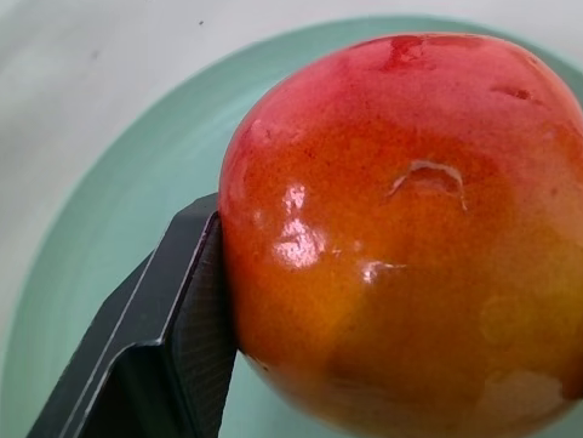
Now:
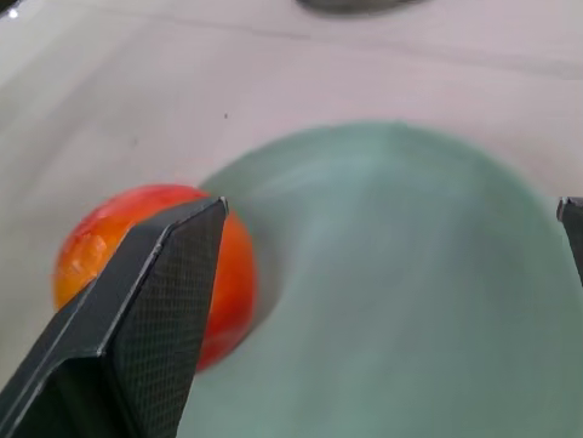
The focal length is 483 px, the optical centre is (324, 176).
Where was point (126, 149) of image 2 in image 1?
[81, 61]
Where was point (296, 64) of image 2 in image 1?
out of view
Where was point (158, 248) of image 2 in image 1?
on the gripper
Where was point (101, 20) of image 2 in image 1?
out of view
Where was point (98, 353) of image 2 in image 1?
on the gripper
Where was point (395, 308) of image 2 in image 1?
hidden
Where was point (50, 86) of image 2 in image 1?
out of view
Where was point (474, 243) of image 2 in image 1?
hidden
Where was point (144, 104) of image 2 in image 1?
[105, 12]
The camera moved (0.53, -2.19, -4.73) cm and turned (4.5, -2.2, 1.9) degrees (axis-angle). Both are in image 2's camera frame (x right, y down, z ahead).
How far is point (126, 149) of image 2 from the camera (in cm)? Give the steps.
In image 1: (81, 61)
Lens distortion: small
With the camera's turn undone = (81, 61) rotated by (-4.5, 2.2, -1.9) degrees = (104, 110)
Shift in y = 110 - 149 = -39 px
Pixels from centre = 110 - 176 = -66 px
Depth = (focal length * move down - pixels from centre * move ahead) / shift = (483 * (-2.19) - (-66) * (-4.73)) / (-39) = (-1057.77 - 312.18) / (-39) = -1369.95 / (-39) = 35.1 cm
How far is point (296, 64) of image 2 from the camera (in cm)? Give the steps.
In image 1: out of view, so can't triangulate
Depth ≈ 33.9 cm
